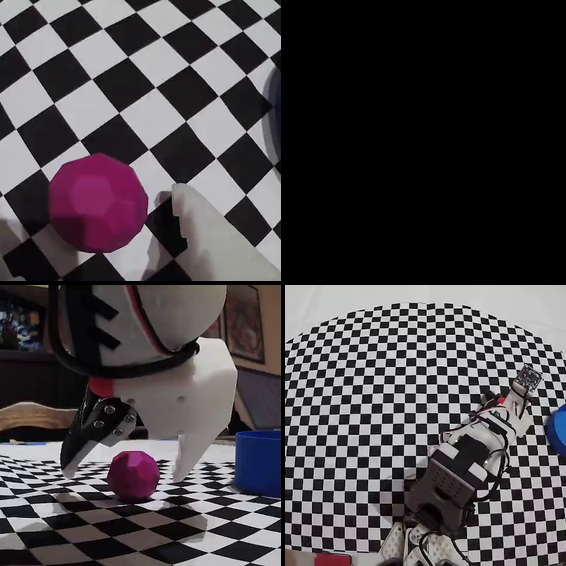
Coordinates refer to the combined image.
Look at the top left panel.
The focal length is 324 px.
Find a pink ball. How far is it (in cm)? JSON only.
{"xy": [99, 201], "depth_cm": 9.2}
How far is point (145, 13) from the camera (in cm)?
15.4
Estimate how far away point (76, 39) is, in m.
0.146
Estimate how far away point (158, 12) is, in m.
0.155
